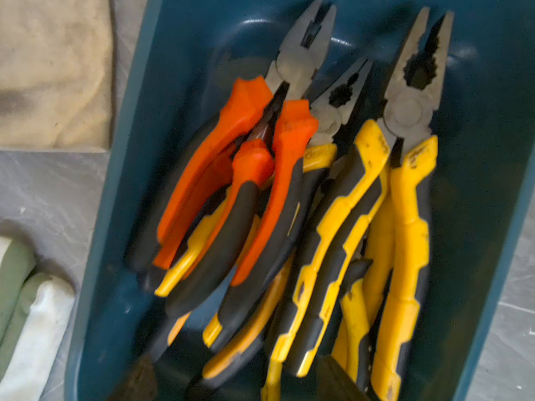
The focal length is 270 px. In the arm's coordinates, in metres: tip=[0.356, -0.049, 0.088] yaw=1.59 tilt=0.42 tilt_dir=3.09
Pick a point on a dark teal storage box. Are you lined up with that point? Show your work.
Dark teal storage box: at (215, 28)
Spot straight below the gripper: (230, 331)
Error right in the picture ~ -0.007 m
Error up in the picture ~ 0.145 m
Picture right, in the arm's axes = (cos(yaw), sin(yaw)) = (cos(1.59), sin(1.59)) = (-0.019, 1.000)
Picture up, in the arm's axes = (-sin(yaw), cos(yaw)) = (-1.000, -0.019)
Move = error right * picture right + error up * picture up = -0.007 * (-0.019, 1.000) + 0.145 * (-1.000, -0.019) = (-0.145, -0.010) m
New position = tip + move = (0.356, -0.049) + (-0.145, -0.010) = (0.211, -0.059) m
Distance to move = sqrt((-0.145)**2 + (-0.010)**2) = 0.145 m
Lined up (within 0.02 m)? 0.145 >= 0.02, so no
